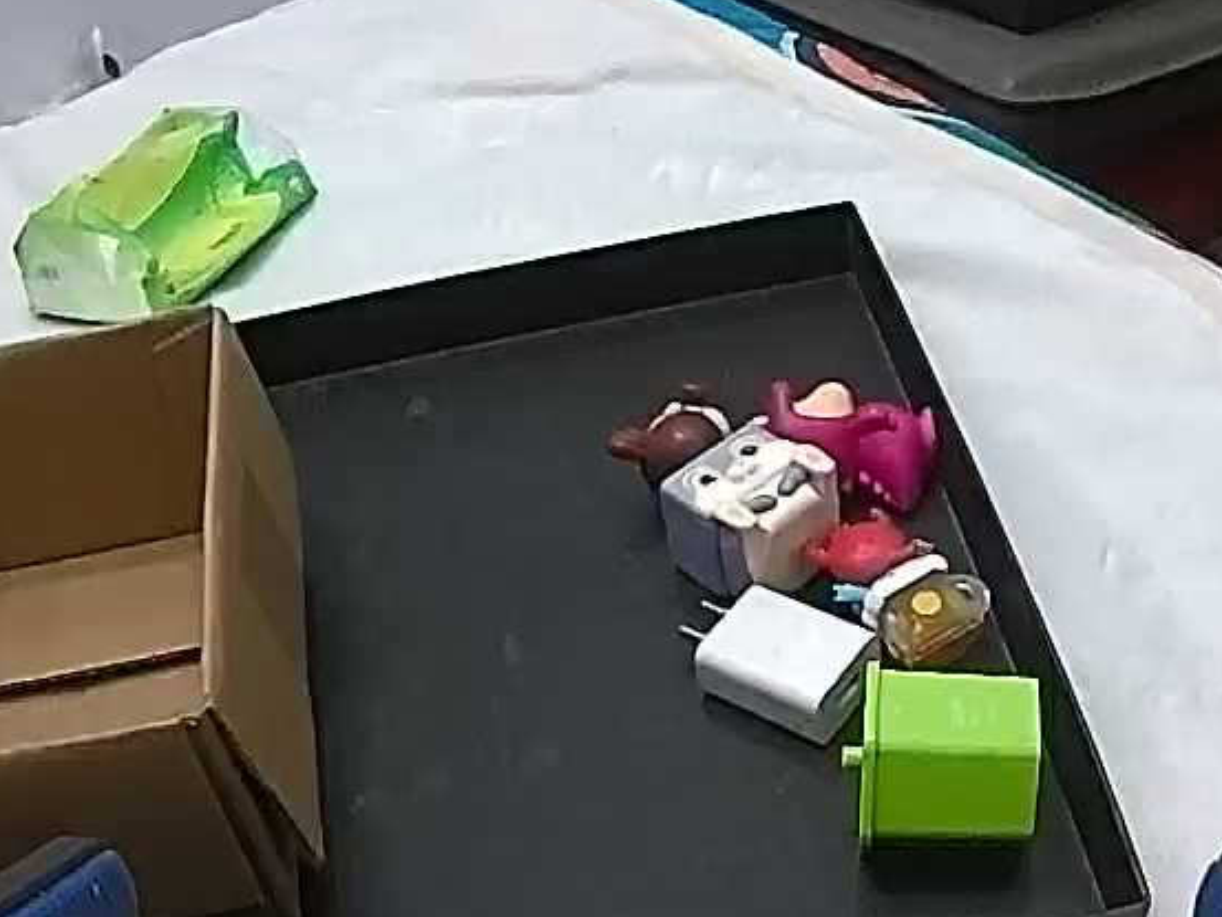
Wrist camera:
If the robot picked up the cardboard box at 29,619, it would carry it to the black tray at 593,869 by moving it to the right in the frame.
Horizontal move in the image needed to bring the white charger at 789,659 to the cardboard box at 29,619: left.
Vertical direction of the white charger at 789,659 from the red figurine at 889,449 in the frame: down
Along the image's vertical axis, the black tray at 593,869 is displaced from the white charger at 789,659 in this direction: down.
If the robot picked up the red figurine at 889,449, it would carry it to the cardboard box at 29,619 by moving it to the left in the frame.
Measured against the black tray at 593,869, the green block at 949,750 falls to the right in the image.
